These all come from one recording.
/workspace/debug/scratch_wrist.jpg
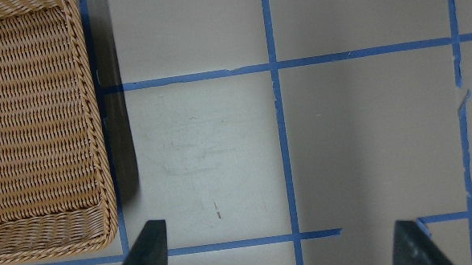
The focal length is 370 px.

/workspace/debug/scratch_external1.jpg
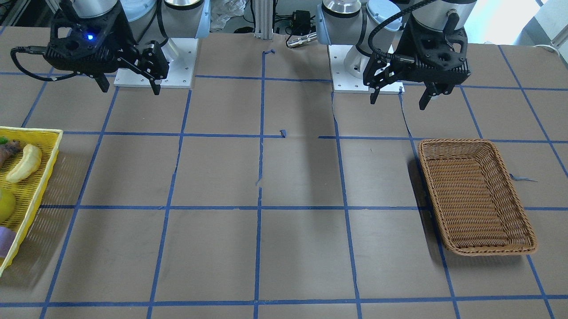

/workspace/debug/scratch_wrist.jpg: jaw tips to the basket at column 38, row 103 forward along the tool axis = 338 mm
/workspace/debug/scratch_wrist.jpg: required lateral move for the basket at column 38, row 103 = Left
